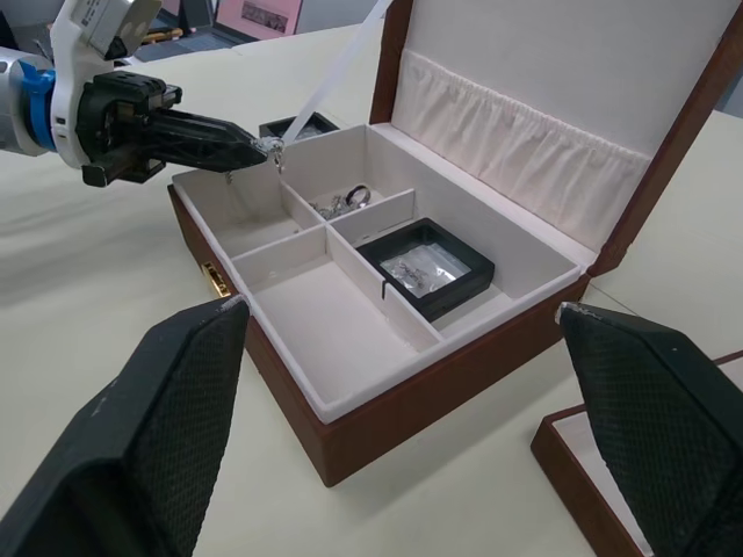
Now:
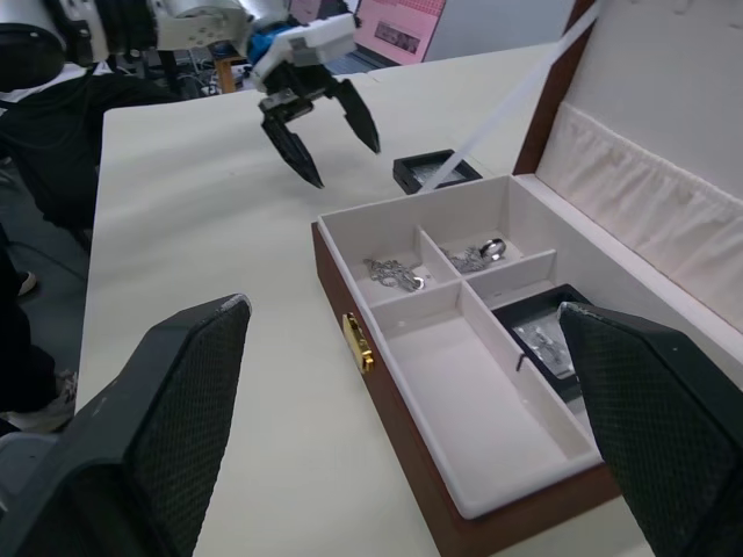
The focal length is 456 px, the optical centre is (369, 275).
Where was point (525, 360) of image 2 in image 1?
[387, 286]
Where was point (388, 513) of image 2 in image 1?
[267, 447]
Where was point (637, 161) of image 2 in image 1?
[470, 94]
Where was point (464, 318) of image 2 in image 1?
[334, 262]
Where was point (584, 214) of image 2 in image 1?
[435, 152]
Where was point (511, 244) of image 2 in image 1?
[374, 189]
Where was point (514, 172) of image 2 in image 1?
[370, 121]
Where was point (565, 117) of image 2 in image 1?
[408, 62]
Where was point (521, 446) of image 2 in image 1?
[392, 365]
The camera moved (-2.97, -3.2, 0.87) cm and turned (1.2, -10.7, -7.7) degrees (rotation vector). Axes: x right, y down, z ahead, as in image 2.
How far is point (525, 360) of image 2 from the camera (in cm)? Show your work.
In image 1: (387, 286)
Lens distortion: small
Without the rotation = (387, 286) rotated by (-1.2, 10.7, 7.7) degrees = (471, 304)
Disparity in y = 304 - 360 = -56 px
Pixels from centre = 304 - 275 = 29 px
Depth = (focal length * move down - pixels from centre * move ahead) / disparity = (456 * (-3.2) - 29 * 0.87) / (-56) = (-1459.2 - 25.23) / (-56) = -1484.43 / (-56) = 26.5 cm
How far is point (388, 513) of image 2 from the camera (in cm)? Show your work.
In image 1: (267, 447)
Lens distortion: small
Without the rotation = (267, 447) rotated by (-1.2, 10.7, 7.7) degrees = (331, 444)
Disparity in y = 444 - 513 = -69 px
Pixels from centre = 444 - 275 = 169 px
Depth = (focal length * move down - pixels from centre * move ahead) / disparity = (456 * (-3.2) - 169 * 0.87) / (-69) = (-1459.2 - 147.03) / (-69) = -1606.23 / (-69) = 23.3 cm
